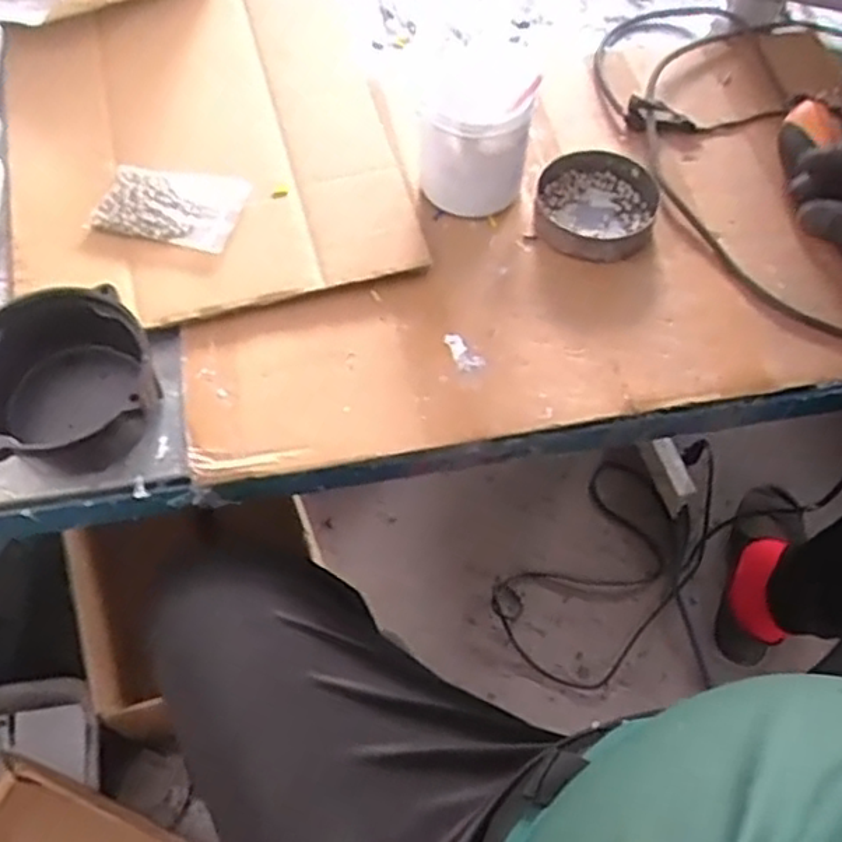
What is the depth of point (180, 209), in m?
0.718
